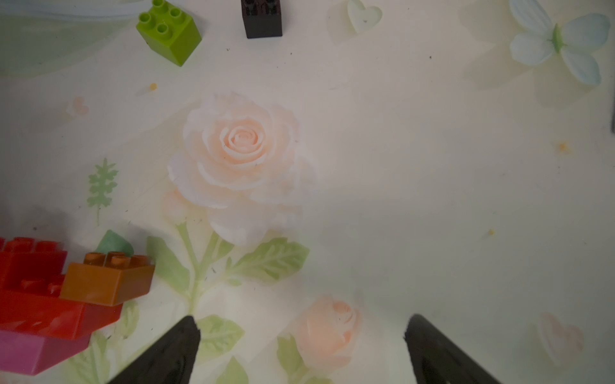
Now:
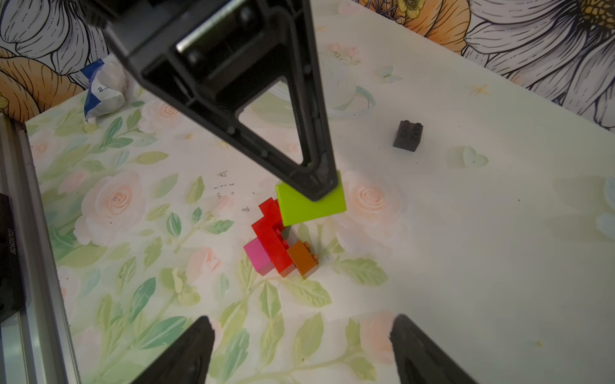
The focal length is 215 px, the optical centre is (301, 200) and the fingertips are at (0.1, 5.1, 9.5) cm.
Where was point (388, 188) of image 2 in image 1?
[263, 113]
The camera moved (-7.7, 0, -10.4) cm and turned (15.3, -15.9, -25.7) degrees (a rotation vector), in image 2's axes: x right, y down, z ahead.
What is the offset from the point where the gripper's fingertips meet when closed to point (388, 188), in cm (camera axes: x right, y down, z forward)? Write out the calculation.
Match in image 1: (263, 113)
Lens distortion: small
With the camera's turn undone = (263, 113) rotated by (-15.3, 15.9, 25.7) degrees = (349, 178)
Parallax in x = 349 − 388 = -39 px
Pixels from centre = 349 − 301 = 48 px
Depth = (focal length × move right − pixels from centre × move ahead) / parallax = (215 × (-7.7) − 48 × (-10.4)) / (-39) = (-1655.5 − (-499.2)) / (-39) = -1156.3 / (-39) = 29.6 cm
Right of the camera = (x − centre x) × depth / focal length = (388 − 301) × 29.6 / 215 = 12.0 cm
Down from the camera = (y − centre y) × depth / focal length = (188 − 200) × 29.6 / 215 = -1.7 cm
Offset = (right, down, depth) − fingertips = (12.0, -1.7, 29.6) − (0.1, 5.1, 9.5) = (11.9, -6.8, 20.1) cm
Would closing now pinch that exact spot? no
